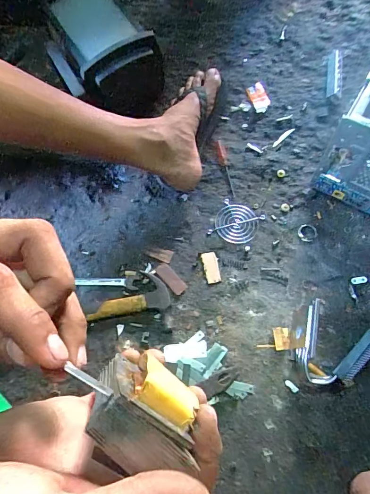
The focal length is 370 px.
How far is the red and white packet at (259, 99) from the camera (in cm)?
72.4
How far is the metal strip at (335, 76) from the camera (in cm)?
72.9
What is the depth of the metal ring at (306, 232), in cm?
63.2
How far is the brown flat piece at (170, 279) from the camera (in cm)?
60.2
